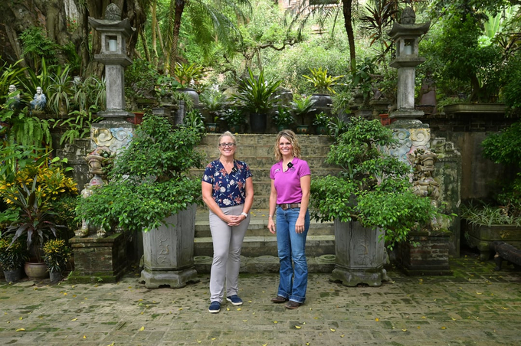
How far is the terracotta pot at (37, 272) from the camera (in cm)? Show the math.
Edge pixels: (24, 270), (48, 270)
Actual span ~ 28.5 cm
Span in the image = 48 - 24 = 24 px
Focal length ~ 390 px
Depth = focal length * actual span / span in the image = 390 * 28.5 / 24 = 463.1 cm
